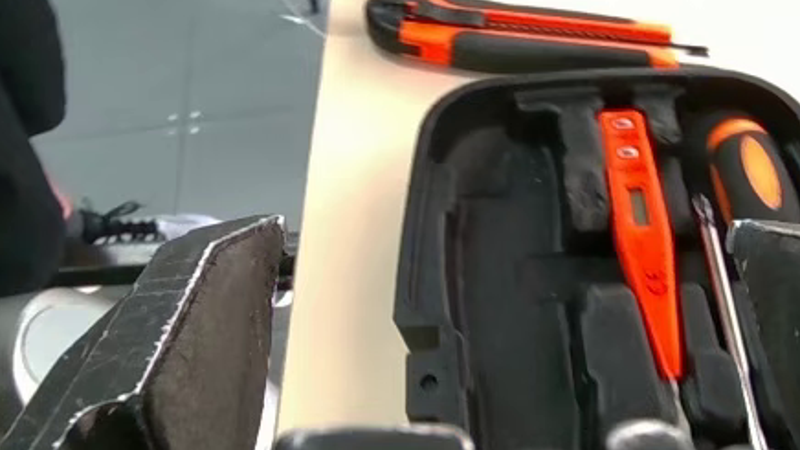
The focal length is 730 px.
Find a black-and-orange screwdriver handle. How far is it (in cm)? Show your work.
Location: (749, 175)
Opposite edges: (713, 176), (783, 162)
Apparent span = sqrt((783 - 713)^2 + (176 - 162)^2) = 71 px
True span ≈ 2.4 cm
Depth = focal length * true span / apparent span = 730 * 2.4 / 71 = 24.7 cm
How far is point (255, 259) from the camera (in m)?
0.089
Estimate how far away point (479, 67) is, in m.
0.314
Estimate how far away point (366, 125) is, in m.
0.299
